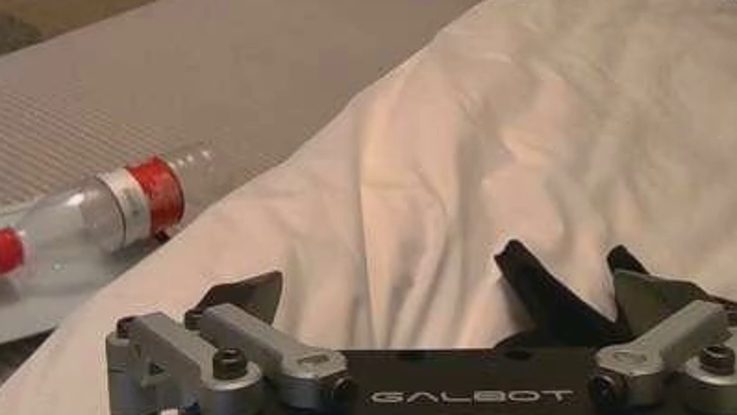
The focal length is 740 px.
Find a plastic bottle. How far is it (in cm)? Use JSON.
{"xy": [87, 221], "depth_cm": 57.1}
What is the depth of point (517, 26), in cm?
92.6
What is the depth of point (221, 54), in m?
0.98
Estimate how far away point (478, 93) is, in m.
0.68
